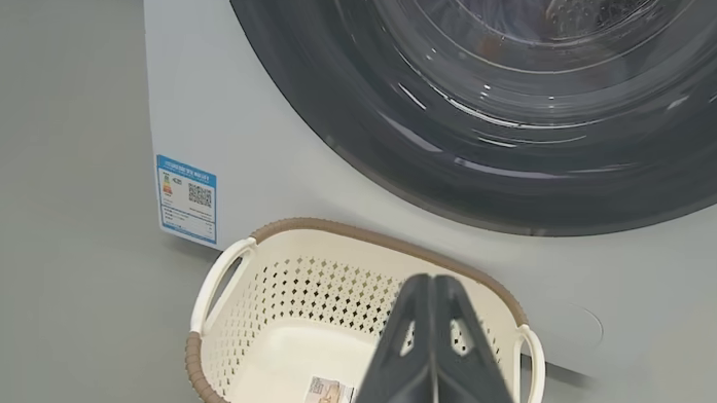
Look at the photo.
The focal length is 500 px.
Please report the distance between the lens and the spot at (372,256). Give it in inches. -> approx. 21.1 in
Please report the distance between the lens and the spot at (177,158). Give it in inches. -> approx. 21.1 in
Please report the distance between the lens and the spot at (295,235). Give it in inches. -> approx. 20.9 in
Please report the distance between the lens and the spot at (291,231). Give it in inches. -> approx. 20.7 in
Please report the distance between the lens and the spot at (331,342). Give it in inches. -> approx. 22.5 in
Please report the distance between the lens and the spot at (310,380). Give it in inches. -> approx. 21.0 in
